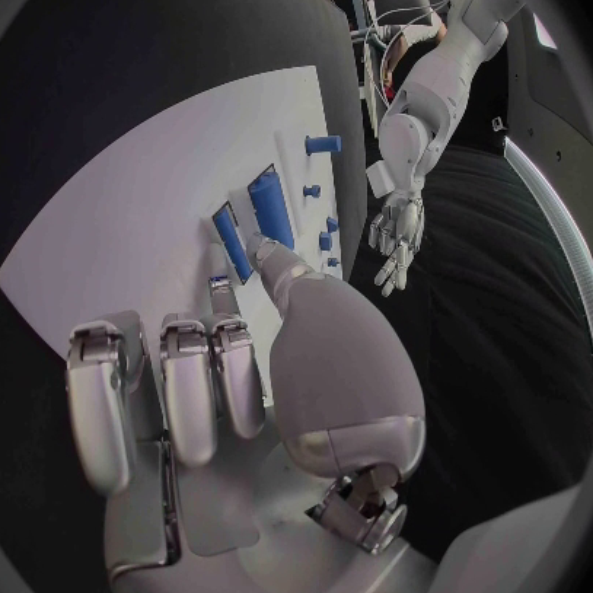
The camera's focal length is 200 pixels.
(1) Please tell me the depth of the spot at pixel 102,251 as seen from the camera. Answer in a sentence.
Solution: Measured from the camera, the spot at pixel 102,251 is 0.069 m away.
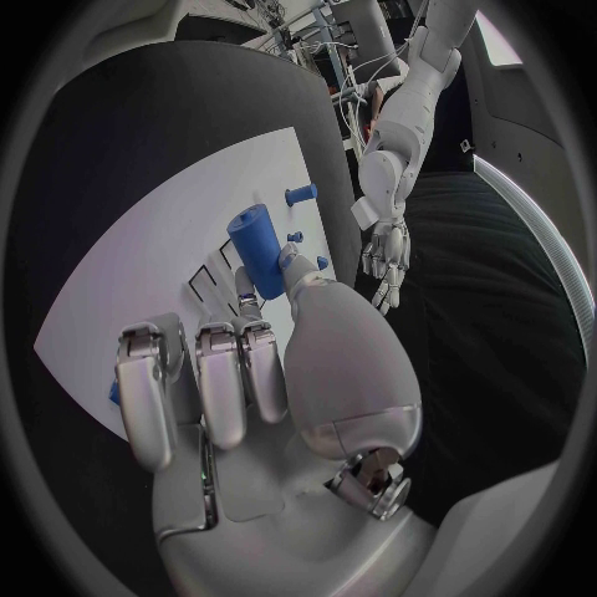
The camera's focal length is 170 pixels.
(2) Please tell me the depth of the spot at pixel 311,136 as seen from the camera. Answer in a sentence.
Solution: Measured from the camera, the spot at pixel 311,136 is 0.305 m away.
